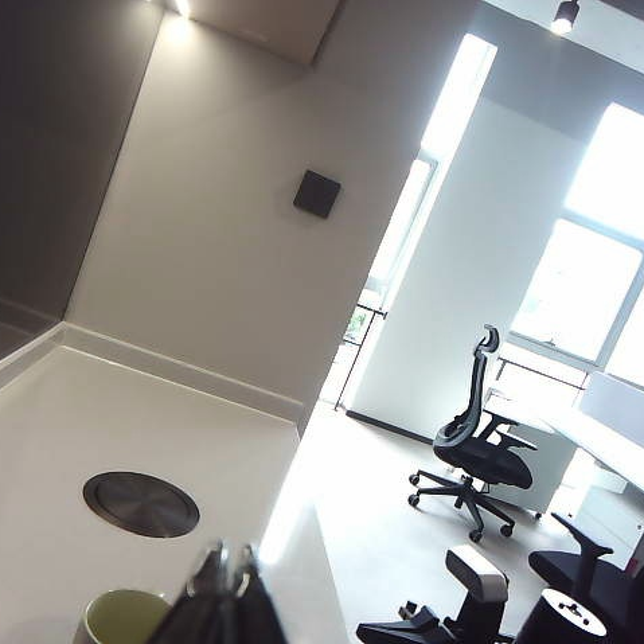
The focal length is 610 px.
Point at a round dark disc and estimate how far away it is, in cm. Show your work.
Location: (141, 503)
Endpoints: (84, 485), (197, 522)
Size in pixels = sqrt((197 - 84)^2 + (522 - 485)^2) = 119 px
Real size ≈ 16.5 cm
Distance from the camera = focal length * real size / size in pixels = 610 * 16.5 / 119 = 84.6 cm
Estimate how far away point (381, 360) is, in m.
4.315
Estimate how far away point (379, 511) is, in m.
3.084
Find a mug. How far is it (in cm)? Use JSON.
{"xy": [121, 616], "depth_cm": 53.7}
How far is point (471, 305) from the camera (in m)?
4.251
